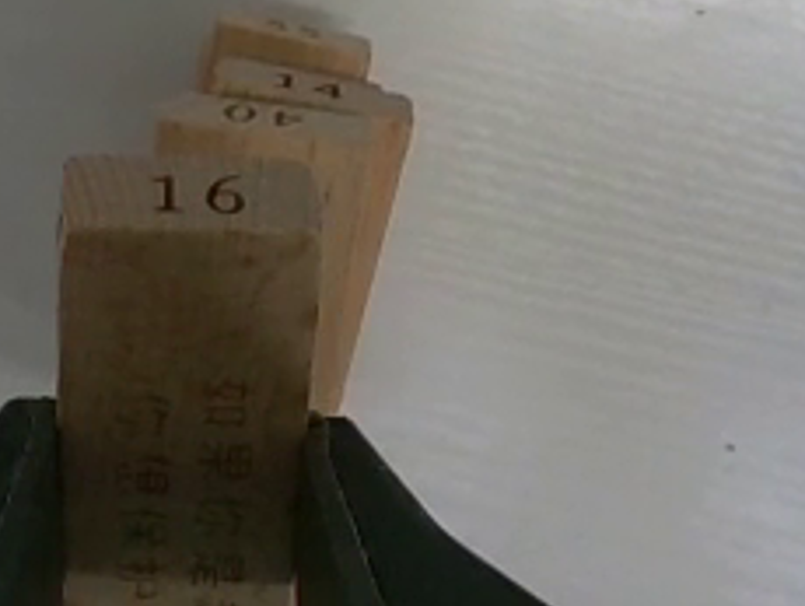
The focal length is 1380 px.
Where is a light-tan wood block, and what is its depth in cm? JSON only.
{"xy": [239, 36], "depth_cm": 21.4}
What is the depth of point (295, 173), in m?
0.132
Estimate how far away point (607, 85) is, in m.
0.234
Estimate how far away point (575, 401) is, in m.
0.253
